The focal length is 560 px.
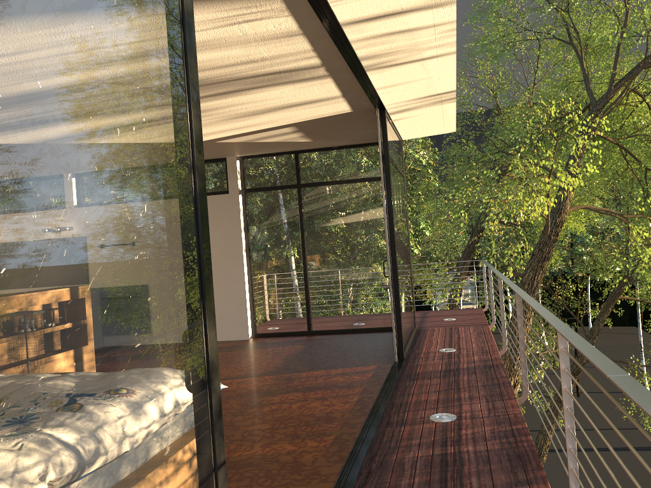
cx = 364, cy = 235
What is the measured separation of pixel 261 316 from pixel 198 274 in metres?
6.49

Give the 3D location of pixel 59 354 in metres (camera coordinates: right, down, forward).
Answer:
(-0.45, 0.17, 0.83)

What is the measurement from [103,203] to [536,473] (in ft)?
8.15

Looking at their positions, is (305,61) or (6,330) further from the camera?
(305,61)

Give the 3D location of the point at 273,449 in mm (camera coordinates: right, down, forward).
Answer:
(-545, 1268, 3329)

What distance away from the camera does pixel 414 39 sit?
394 centimetres

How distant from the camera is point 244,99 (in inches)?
171

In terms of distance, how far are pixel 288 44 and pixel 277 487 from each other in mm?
2538

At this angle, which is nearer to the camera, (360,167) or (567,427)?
(567,427)

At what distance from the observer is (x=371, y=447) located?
3.22m

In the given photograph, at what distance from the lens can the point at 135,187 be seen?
1062 mm

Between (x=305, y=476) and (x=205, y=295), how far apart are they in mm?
1953

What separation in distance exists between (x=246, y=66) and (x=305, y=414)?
2421 millimetres

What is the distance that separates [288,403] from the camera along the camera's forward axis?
14.1 ft

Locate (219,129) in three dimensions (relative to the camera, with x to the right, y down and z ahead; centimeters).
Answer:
(-129, -94, 499)

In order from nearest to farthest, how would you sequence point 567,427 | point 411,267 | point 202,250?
point 202,250 < point 567,427 < point 411,267

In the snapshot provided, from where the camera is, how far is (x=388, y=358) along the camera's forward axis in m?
5.69

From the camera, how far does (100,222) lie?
0.95 meters

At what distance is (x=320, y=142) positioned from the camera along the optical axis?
21.6ft

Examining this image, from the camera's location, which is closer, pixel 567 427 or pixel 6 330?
pixel 6 330

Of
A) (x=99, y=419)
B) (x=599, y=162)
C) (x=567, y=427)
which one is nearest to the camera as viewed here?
(x=99, y=419)

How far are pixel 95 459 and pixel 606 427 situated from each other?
3603cm

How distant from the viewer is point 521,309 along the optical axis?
3972 millimetres
